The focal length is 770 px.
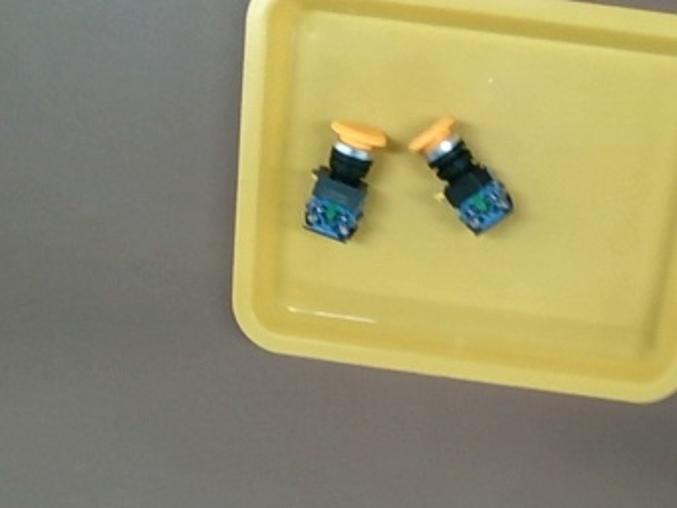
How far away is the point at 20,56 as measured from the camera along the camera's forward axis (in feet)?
1.94

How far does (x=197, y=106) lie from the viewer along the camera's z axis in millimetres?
572

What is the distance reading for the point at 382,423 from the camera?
0.59m

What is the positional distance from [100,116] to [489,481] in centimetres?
39.8

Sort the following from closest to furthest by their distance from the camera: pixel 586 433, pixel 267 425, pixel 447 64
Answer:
pixel 447 64, pixel 586 433, pixel 267 425

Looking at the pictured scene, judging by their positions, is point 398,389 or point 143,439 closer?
point 398,389

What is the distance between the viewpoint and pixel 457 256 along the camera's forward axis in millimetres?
554

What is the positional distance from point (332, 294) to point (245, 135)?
132mm

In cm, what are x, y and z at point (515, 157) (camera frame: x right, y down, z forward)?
(12.4, -6.8, 53.0)

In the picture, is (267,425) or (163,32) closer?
(163,32)

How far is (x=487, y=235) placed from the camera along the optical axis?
1.790 feet

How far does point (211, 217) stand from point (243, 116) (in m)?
0.09

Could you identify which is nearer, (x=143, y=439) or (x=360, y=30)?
(x=360, y=30)

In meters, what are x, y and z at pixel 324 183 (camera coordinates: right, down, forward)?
(-0.008, -0.047, 0.532)

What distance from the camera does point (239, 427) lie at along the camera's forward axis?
0.62 metres

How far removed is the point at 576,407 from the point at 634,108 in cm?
22.4

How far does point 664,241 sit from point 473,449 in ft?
0.70

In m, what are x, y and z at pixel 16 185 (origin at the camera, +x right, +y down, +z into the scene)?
(-0.235, -0.050, 0.614)

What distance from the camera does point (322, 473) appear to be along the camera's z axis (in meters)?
0.61

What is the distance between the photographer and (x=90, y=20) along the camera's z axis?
574 mm

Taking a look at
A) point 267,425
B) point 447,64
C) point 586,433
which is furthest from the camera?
point 267,425

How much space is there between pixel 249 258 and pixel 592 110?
26.0 centimetres

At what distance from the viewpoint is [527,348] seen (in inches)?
21.87
